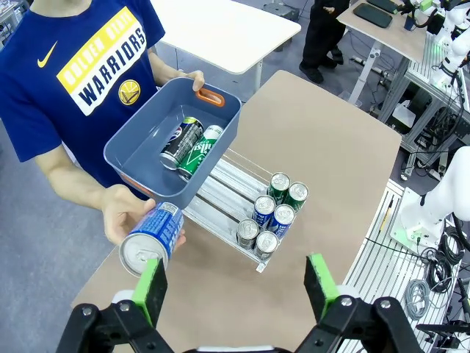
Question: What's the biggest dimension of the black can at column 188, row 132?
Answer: 5.0 in.

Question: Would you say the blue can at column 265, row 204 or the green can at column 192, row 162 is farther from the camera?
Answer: The blue can.

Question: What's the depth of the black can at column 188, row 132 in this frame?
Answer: 22.4 in.

